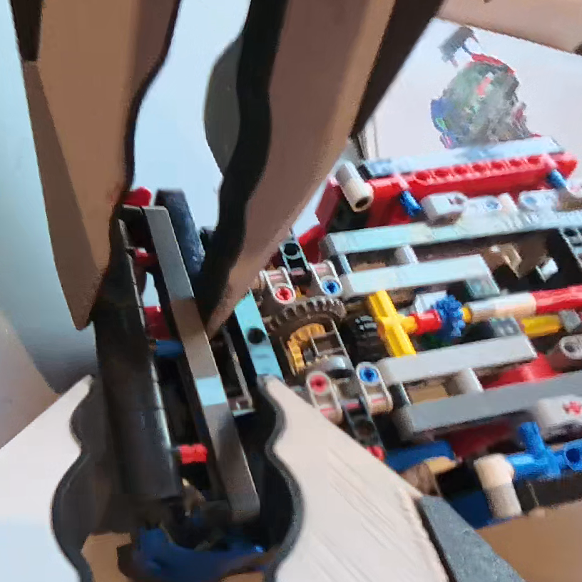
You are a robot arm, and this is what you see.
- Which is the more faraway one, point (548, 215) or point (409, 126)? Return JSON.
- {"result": "point (409, 126)"}
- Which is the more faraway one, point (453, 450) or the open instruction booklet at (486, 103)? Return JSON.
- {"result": "open instruction booklet at (486, 103)"}
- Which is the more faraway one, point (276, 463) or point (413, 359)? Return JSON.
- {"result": "point (413, 359)"}
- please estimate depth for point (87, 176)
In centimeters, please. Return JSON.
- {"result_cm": 13.0}
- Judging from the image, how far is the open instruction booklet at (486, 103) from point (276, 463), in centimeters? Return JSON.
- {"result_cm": 34.8}
